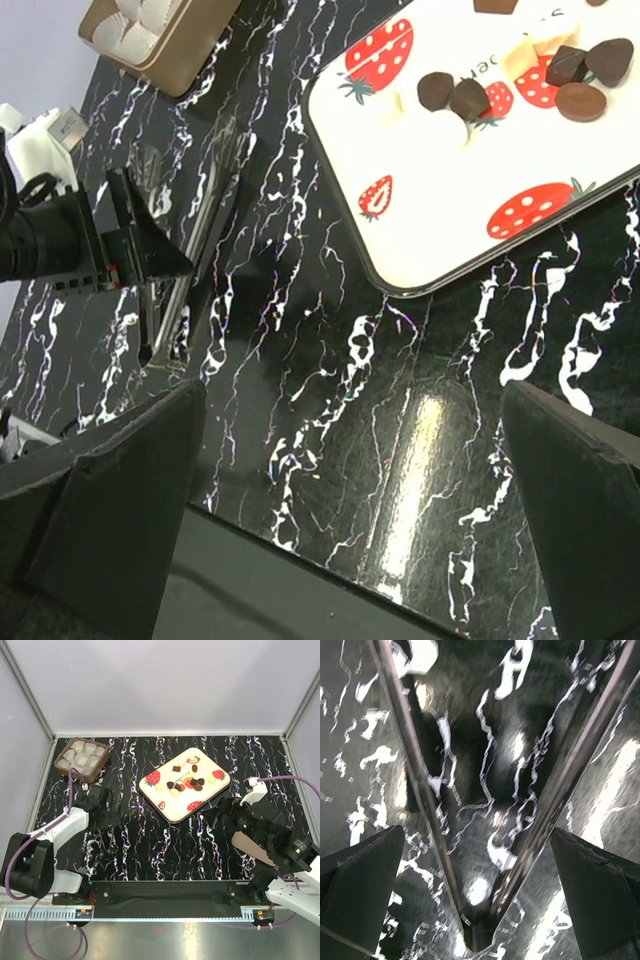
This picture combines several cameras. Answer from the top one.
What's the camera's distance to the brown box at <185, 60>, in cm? 60.4
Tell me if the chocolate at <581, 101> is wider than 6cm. No
